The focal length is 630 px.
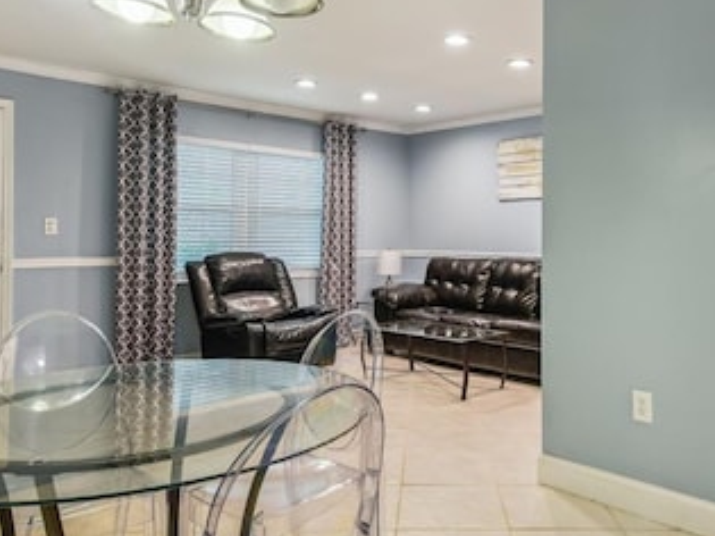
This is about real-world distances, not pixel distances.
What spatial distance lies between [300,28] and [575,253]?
2178 mm

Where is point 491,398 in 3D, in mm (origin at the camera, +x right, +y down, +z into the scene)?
(957, 906, 4405)

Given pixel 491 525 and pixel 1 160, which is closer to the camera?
pixel 491 525

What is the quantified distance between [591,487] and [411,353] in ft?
9.36

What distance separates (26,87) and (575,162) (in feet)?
13.1

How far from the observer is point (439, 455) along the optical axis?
10.8 feet

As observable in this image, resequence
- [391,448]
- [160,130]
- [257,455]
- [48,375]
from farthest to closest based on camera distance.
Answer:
1. [160,130]
2. [391,448]
3. [48,375]
4. [257,455]

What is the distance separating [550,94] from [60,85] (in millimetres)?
3794

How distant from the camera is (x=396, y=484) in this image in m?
2.94

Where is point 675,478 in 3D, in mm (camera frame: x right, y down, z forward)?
(1228, 807, 2344)

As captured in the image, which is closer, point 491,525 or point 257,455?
point 257,455

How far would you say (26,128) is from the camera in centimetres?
478

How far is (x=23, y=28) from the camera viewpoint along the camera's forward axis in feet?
13.0

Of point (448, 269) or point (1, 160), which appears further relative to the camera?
point (448, 269)

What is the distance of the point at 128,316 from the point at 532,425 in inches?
125

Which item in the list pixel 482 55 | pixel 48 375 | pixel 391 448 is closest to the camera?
pixel 48 375

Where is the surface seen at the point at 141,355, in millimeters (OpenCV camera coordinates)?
(-1616, 653, 5220)

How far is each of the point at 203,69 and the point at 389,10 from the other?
6.46ft

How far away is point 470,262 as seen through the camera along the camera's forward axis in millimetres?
5969

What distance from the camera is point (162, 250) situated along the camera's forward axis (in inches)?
209

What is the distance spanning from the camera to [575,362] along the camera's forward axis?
2.65 metres

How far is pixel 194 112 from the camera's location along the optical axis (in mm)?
5678

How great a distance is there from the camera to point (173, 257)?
211 inches
